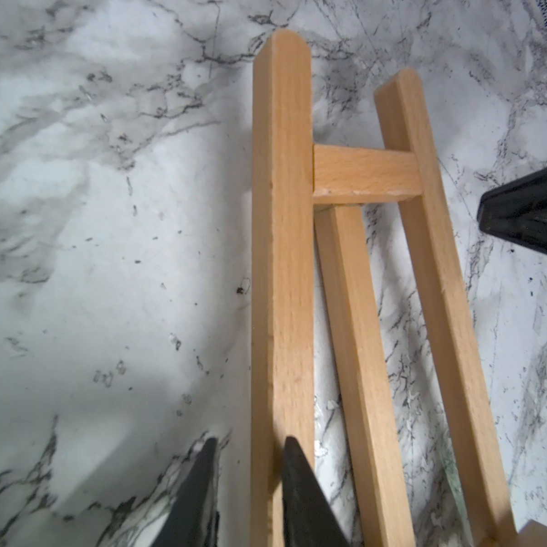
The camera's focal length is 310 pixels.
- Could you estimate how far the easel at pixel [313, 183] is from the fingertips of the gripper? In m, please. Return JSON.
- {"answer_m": 0.086}
